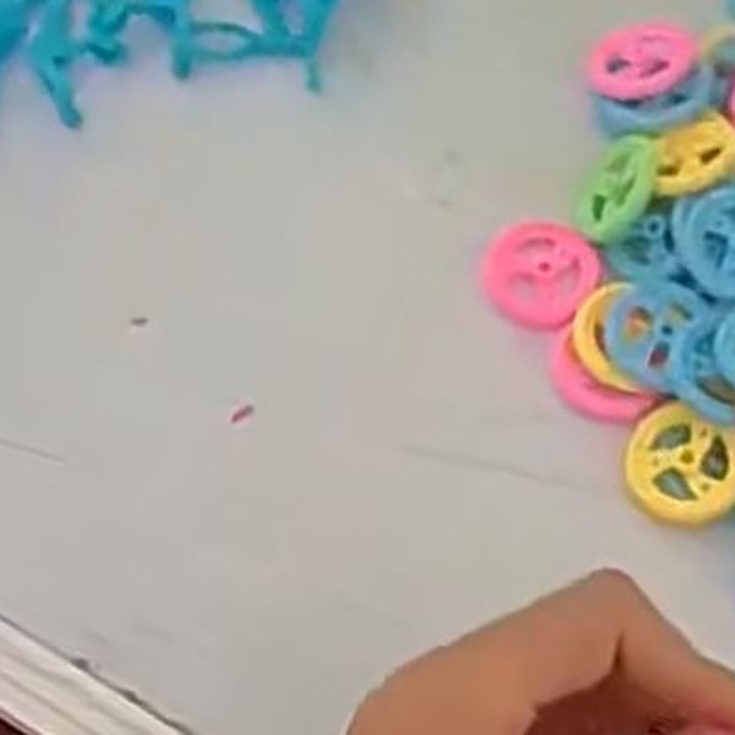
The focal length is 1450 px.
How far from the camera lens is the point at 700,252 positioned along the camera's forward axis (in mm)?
361

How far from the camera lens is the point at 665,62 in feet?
1.282

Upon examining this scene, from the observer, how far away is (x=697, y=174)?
36.6 cm

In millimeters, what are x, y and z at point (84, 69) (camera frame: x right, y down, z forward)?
(-80, -84, 410)

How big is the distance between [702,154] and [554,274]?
0.162 feet

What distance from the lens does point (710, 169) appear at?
366 mm

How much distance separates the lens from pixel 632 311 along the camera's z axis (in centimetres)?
36.4

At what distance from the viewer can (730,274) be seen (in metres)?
0.358

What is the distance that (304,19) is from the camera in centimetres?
41.1

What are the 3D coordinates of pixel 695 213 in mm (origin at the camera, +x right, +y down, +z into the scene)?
(83, -39, 362)

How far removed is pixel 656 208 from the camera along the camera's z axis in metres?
0.368

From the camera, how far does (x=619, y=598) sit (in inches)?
10.56

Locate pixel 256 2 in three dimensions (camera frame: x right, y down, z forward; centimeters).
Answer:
(-3.2, -10.5, 41.3)
